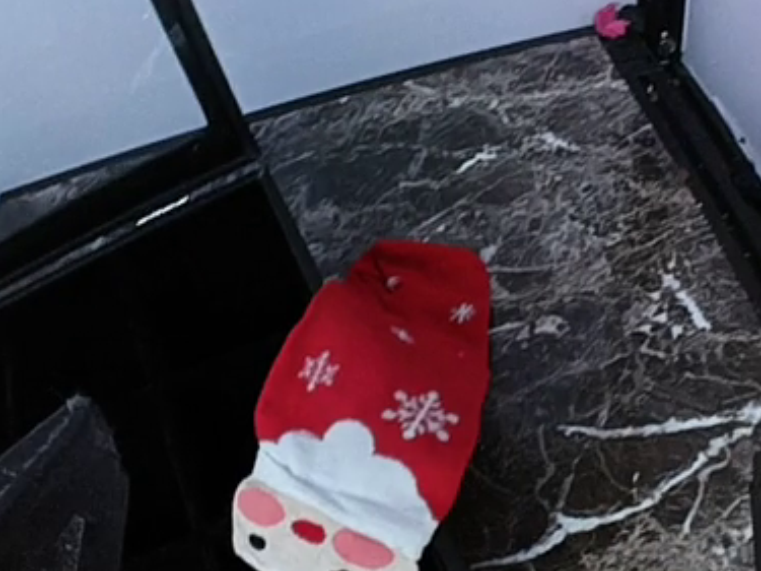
**Were the black box at pixel (149, 297) exchanged with an item placed at the very middle of the picture, in which direction, right or left, would the item be carried?
A: left B: right**
A

**If the camera wanted to lean toward the black box at pixel (149, 297), which way would it lean, left or right?
A: right B: left**
B

